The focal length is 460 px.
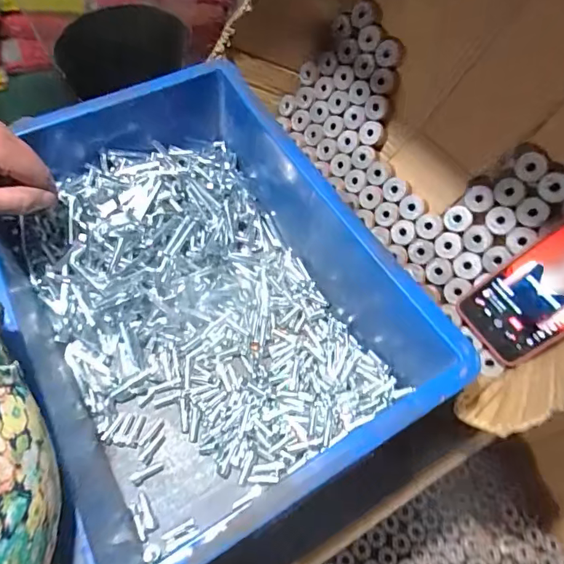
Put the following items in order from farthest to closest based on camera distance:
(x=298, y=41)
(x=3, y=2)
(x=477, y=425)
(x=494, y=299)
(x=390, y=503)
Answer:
(x=3, y=2) > (x=298, y=41) > (x=494, y=299) > (x=390, y=503) > (x=477, y=425)

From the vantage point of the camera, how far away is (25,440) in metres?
0.238

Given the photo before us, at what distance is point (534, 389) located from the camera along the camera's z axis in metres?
0.382

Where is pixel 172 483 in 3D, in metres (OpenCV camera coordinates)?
(-0.099, 0.177, 0.412)

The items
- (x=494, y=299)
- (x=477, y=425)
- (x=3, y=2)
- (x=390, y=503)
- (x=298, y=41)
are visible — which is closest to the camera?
(x=477, y=425)

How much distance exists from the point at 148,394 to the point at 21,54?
1781 millimetres

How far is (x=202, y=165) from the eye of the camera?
1.691 ft

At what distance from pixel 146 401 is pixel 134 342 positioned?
0.196 feet

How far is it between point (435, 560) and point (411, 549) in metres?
0.030

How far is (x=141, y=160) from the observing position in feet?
1.603

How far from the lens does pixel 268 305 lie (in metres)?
0.492

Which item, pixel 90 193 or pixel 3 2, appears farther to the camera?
pixel 3 2

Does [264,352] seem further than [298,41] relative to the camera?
No

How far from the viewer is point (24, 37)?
63.56 inches

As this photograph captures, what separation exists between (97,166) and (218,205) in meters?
0.136

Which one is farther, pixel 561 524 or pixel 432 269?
pixel 561 524

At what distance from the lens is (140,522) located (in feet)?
1.281

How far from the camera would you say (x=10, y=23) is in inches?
61.72

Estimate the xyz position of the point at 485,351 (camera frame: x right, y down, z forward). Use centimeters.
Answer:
(20.2, 6.8, 47.3)

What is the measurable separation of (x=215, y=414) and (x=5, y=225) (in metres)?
0.279

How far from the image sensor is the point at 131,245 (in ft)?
1.501

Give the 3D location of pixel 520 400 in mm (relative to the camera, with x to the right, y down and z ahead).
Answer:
(186, 92, 374)

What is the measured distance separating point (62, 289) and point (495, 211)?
0.437 metres
